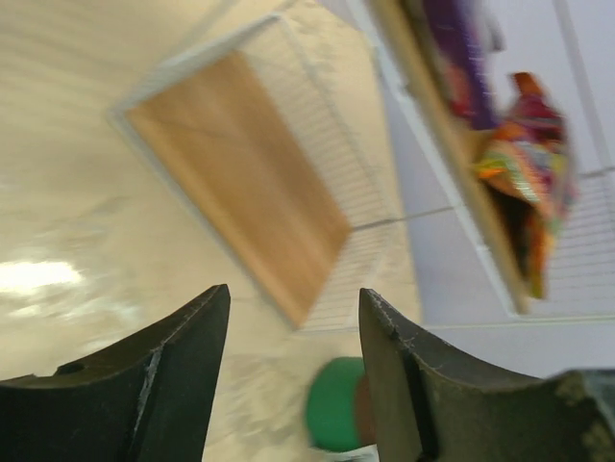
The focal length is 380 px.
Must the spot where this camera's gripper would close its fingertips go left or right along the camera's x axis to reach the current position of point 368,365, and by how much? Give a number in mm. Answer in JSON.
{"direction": "right", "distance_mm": 26}

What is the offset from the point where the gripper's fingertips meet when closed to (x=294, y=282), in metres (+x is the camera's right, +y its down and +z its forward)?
(-0.014, 0.033, 0.296)

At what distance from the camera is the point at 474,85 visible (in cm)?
21.1

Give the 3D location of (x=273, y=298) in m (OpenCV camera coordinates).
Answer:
(-0.045, 0.072, 0.417)

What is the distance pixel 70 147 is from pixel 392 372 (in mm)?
316

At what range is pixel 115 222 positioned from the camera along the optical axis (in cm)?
31.5

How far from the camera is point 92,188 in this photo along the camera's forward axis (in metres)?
0.306

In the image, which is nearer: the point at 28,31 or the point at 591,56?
the point at 28,31

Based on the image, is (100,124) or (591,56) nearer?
(100,124)

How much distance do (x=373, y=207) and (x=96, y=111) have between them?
1.156ft

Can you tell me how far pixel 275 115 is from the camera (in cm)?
47.6

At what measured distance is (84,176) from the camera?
30.2 cm

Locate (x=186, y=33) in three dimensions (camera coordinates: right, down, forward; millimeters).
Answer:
(-140, -221, 408)

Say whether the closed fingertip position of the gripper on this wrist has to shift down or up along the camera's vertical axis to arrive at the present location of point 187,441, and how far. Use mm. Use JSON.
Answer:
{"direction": "down", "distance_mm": 30}

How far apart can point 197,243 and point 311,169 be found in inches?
8.07

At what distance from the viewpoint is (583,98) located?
1.875 feet

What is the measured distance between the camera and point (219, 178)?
0.389m

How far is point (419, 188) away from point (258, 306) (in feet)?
1.512

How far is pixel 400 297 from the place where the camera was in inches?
25.62

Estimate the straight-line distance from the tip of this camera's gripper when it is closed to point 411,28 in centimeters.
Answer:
16.9

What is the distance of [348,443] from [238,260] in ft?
0.731

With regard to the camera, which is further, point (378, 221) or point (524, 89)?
point (378, 221)

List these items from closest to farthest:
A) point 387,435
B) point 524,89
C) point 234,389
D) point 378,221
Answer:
point 387,435 → point 524,89 → point 234,389 → point 378,221

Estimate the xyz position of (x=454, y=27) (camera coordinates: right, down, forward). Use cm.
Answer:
(7.7, -11.3, 20.2)

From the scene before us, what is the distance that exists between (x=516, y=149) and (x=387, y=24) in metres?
0.126

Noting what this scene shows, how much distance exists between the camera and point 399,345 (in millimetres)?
88

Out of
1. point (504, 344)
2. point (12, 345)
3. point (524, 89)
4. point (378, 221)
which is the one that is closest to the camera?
point (12, 345)
